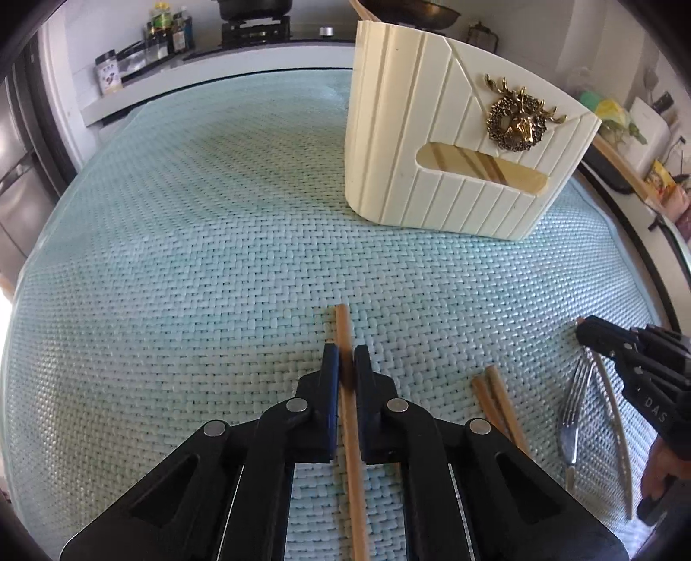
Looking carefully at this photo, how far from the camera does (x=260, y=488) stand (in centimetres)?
4.6

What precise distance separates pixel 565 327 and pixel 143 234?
0.32 meters

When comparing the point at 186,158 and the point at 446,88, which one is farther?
the point at 186,158

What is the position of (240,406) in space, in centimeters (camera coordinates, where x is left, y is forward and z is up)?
(4.7, 10.7, -5.5)

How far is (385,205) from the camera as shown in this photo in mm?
157

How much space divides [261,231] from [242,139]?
13.9cm

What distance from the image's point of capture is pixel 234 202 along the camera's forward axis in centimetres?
17.5

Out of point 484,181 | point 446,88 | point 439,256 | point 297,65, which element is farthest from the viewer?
point 297,65

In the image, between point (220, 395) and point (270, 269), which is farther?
point (270, 269)

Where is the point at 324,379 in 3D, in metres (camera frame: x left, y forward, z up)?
(0.007, 0.094, -0.034)

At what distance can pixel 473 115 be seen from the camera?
0.321ft

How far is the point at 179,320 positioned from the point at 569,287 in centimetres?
27.9

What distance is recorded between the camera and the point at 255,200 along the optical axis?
17.7 cm

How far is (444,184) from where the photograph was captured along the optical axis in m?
0.14

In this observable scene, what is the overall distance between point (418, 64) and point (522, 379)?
0.557 feet

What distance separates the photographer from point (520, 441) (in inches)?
3.81

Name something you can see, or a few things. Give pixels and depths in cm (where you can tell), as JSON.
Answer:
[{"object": "cream ribbed utensil holder", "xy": [406, 143], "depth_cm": 11.9}, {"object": "wooden chopstick", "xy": [354, 452]}, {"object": "woven mat", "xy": [194, 258], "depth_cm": 14.7}]

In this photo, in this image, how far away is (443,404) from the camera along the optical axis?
11.4 centimetres
